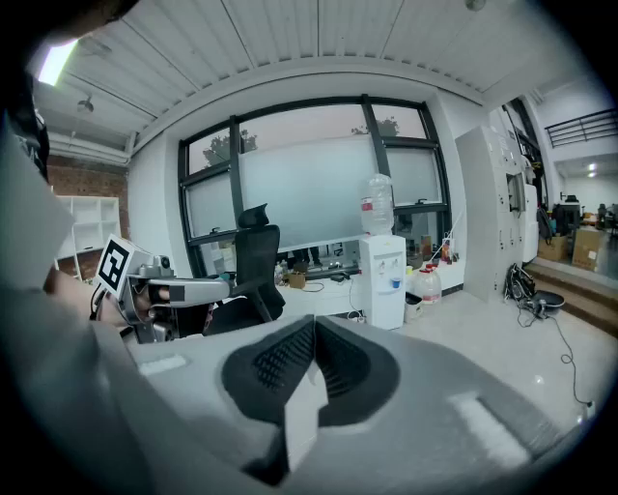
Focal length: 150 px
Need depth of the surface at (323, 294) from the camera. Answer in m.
1.388 metres

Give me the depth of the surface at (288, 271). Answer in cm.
192.2 centimetres

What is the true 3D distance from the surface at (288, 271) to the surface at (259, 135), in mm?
1826 millimetres

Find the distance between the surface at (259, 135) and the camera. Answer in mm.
1558 millimetres

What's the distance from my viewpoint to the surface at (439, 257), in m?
1.497 metres

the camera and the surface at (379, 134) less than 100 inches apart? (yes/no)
Yes

